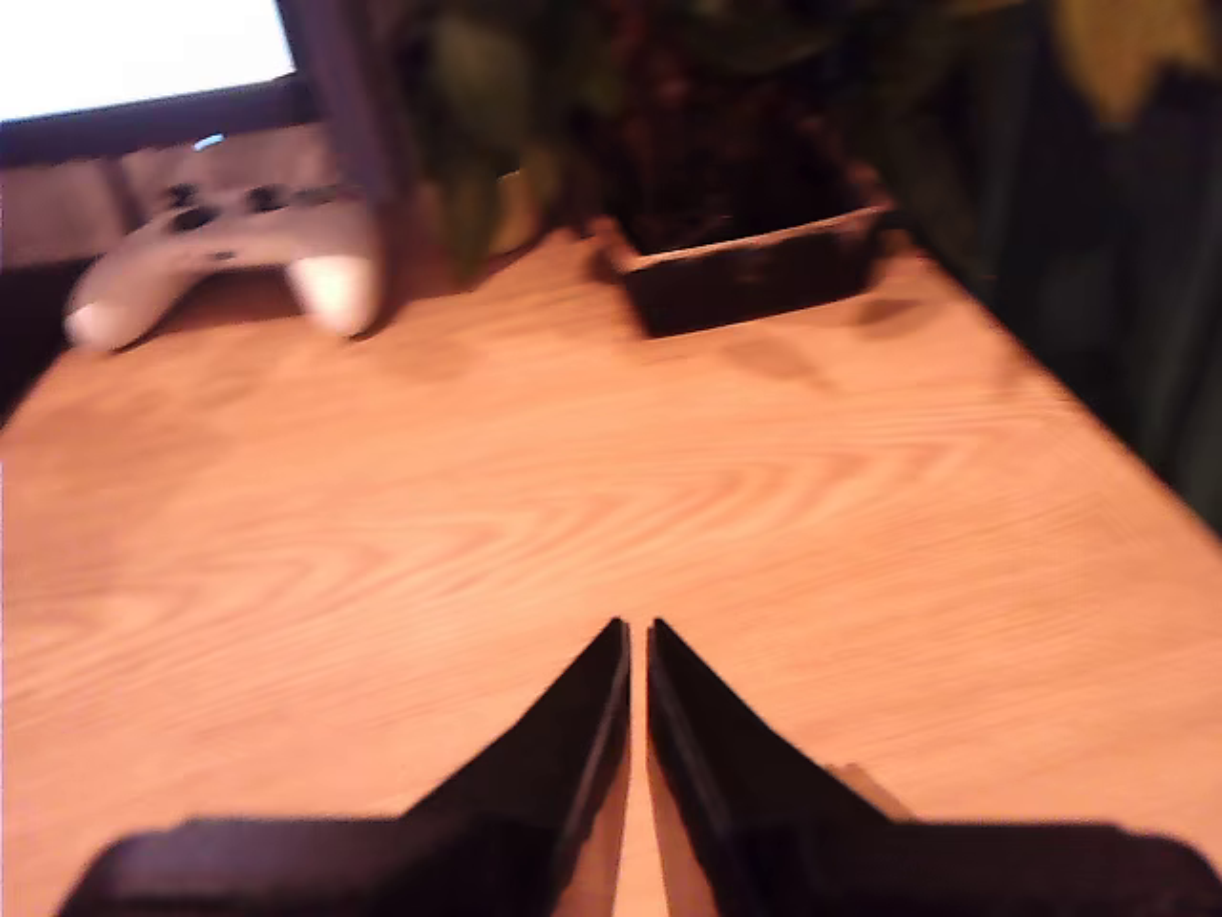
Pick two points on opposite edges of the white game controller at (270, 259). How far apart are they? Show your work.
Real size ≈ 15.2 cm
Edge pixels: (89, 270), (380, 254)
Size in pixels = sqrt((380 - 89)^2 + (270 - 254)^2) = 291 px
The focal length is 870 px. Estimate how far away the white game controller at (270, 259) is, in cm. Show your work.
Distance from the camera = focal length * real size / size in pixels = 870 * 15.2 / 291 = 45.4 cm
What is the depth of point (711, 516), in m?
0.305
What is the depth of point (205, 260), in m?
0.441
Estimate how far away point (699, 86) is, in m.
0.409
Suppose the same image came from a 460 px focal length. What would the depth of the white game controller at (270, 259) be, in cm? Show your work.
Distance from the camera = focal length * real size / size in pixels = 460 * 15.2 / 291 = 24.0 cm
